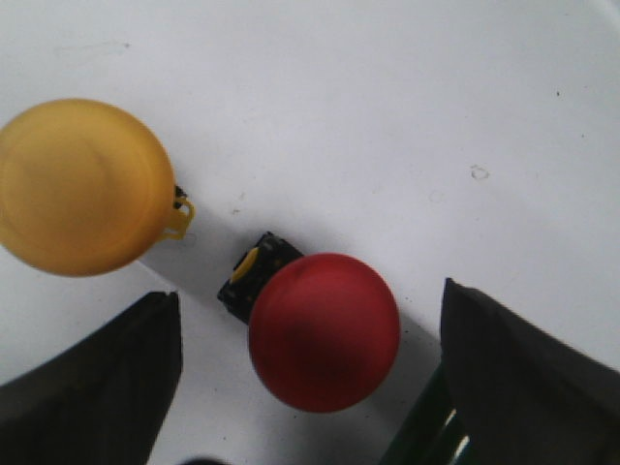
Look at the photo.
The range from the camera to point (292, 214) is 19.2 centimeters.
When point (331, 387) and point (382, 399) are compared by distance to the camera, the closer is point (331, 387).
Between point (125, 305) and point (485, 442), the one more in the foreground is point (485, 442).
The depth of point (160, 127) is 17.9 centimeters.
